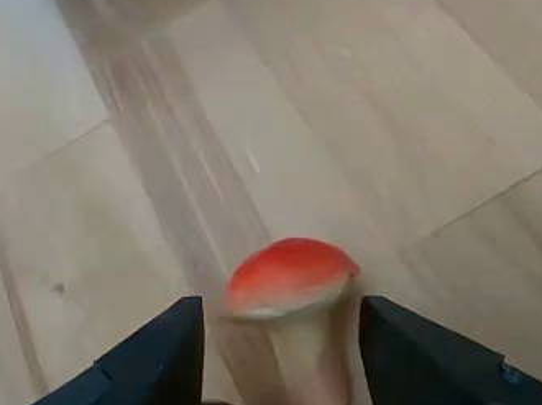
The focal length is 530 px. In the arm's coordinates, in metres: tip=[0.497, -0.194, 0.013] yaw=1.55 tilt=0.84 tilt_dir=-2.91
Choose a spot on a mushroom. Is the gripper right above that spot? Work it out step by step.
Mushroom: at (293, 277)
Spot straight below the gripper: (286, 329)
Error right in the image: about 0.003 m
Error up in the image: about 0.009 m
Image right, in the arm's axes = (cos(yaw), sin(yaw)) = (cos(1.55), sin(1.55)) = (0.021, 1.000)
Image up, in the arm's axes = (-sin(yaw), cos(yaw)) = (-1.000, 0.021)
Move = error right * image right + error up * image up = 0.003 * (0.021, 1.000) + 0.009 * (-1.000, 0.021) = (-0.009, 0.003) m
Target = tip + move = (0.497, -0.194) + (-0.009, 0.003) = (0.488, -0.191) m
Distance to move = sqrt((-0.009)^2 + 0.003^2) = 0.009 m
Lined up (within 0.02 m)? 0.009 < 0.02, so yes
